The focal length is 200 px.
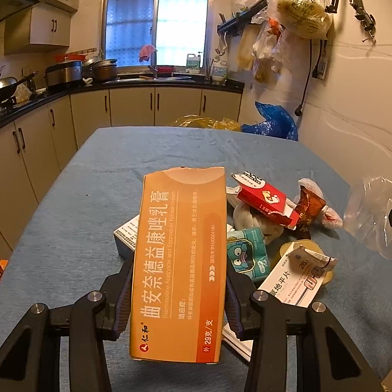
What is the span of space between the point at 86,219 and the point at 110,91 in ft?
4.87

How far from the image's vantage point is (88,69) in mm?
1462

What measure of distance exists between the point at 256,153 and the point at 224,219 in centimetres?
43.9

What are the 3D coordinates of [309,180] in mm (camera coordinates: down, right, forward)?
(-27, 191, 301)

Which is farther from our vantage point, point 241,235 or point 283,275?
point 241,235

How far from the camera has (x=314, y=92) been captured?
683 mm

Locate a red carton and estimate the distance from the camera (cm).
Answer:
[266, 205], 20.9 cm

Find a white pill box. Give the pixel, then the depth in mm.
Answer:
(290, 286), 153 mm

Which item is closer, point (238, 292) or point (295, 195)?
point (238, 292)

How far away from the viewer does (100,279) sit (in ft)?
0.56

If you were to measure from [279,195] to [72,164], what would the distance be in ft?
1.23

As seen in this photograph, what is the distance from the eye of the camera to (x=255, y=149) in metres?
0.51

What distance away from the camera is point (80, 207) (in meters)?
0.25

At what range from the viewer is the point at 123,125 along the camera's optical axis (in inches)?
59.87

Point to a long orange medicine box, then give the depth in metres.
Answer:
(179, 262), 0.091 metres

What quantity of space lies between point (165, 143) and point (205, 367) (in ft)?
1.46

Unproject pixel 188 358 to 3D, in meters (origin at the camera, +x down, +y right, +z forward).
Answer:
(0.076, -0.001, 0.071)

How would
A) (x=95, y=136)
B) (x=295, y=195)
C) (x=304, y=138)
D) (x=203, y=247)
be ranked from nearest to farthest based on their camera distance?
(x=203, y=247)
(x=295, y=195)
(x=95, y=136)
(x=304, y=138)

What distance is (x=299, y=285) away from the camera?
15.3 centimetres

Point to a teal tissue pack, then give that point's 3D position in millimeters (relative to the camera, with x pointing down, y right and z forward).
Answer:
(246, 254), at (57, 51, 189)

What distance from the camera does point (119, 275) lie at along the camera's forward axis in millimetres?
86

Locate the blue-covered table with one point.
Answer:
[120,164]
